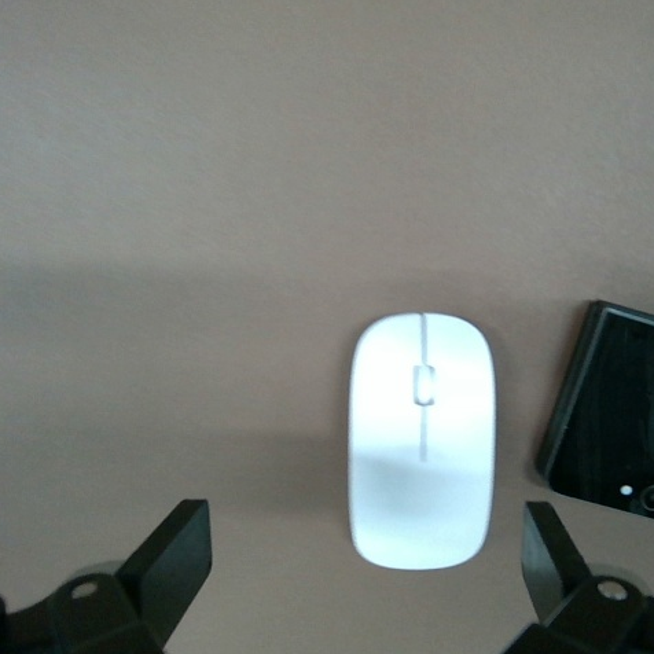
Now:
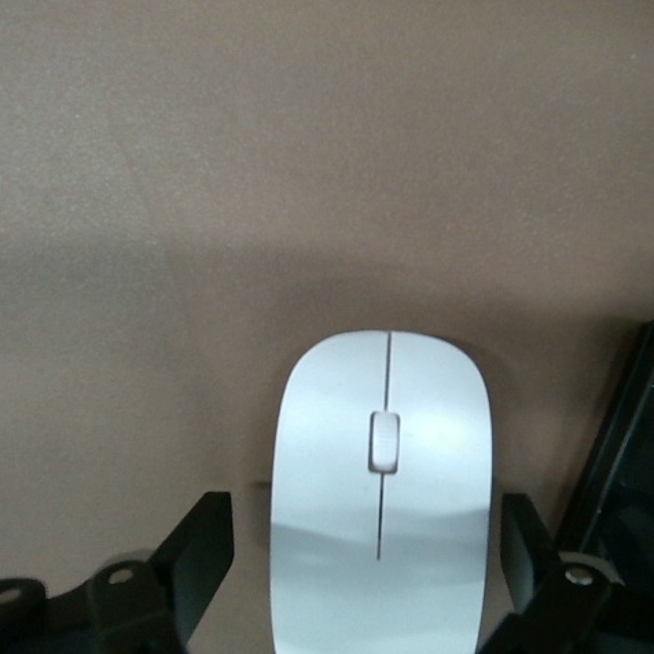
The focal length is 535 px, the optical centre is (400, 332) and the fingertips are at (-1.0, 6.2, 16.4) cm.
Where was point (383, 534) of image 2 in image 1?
[425, 445]
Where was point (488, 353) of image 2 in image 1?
[488, 327]
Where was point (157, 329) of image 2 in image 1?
[245, 319]
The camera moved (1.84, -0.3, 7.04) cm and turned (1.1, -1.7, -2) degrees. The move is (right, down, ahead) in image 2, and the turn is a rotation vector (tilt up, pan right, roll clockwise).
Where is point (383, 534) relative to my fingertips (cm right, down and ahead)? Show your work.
In image 1: (425, 445)
Lens distortion: small
Without the rotation = (425, 445) rotated by (-1.1, 1.7, 2) degrees = (437, 457)
Disparity in y = 457 - 534 = -77 px
Pixels from centre = 457 - 332 = 125 px
Depth = (focal length * move down - pixels from centre * move ahead) / disparity = (535 * (-0.3) - 125 * 7.04) / (-77) = (-160.5 - 880) / (-77) = -1040.5 / (-77) = 13.5 cm
Right of the camera = (x - centre x) * depth / focal length = (383 - 400) * 13.5 / 535 = -0.4 cm
Down from the camera = (y - centre y) * depth / focal length = (534 - 332) * 13.5 / 535 = 5.1 cm
Offset = (right, down, depth) - fingertips = (-0.4, 5.1, 13.5) - (-1.0, 6.2, 16.4) = (0.6, -1.1, -2.9) cm
Would the fingertips close on that exact spot? maybe
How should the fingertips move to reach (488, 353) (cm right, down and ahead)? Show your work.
In image 1: (488, 327)
Lens distortion: small
Without the rotation = (488, 327) rotated by (-1.1, 1.7, 2) degrees = (504, 341)
Disparity in x = 504 - 488 = 16 px
Pixels from centre = 504 - 400 = 104 px
Depth = (focal length * move right - pixels from centre * move ahead) / disparity = (535 * 1.84 - 104 * 7.04) / 16 = (984.4 - 732.16) / 16 = 252.24 / 16 = 15.8 cm
Right of the camera = (x - centre x) * depth / focal length = (488 - 400) * 15.8 / 535 = 2.6 cm
Down from the camera = (y - centre y) * depth / focal length = (353 - 332) * 15.8 / 535 = 0.6 cm
Offset = (right, down, depth) - fingertips = (2.6, 0.6, 15.8) - (-1.0, 6.2, 16.4) = (3.6, -5.6, -0.6) cm
Would the fingertips close on that exact spot? no
